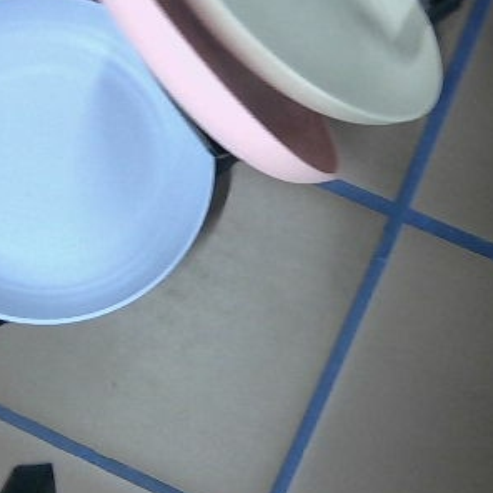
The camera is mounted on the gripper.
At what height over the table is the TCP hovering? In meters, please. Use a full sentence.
The tool tip's height over the table is 0.332 meters.
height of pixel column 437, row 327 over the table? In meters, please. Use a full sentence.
Relative to the table, the height of pixel column 437, row 327 is 0.000 meters.
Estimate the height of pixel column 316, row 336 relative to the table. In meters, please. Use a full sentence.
Measured up from the table, pixel column 316, row 336 is at 0.000 meters.
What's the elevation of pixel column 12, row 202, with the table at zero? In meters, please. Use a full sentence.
Pixel column 12, row 202 is 0.018 meters above the table.
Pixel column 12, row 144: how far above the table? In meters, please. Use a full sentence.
Pixel column 12, row 144 is 0.017 meters above the table.
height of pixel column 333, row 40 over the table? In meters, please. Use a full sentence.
Relative to the table, the height of pixel column 333, row 40 is 0.064 meters.
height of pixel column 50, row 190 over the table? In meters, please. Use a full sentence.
Relative to the table, the height of pixel column 50, row 190 is 0.015 meters.
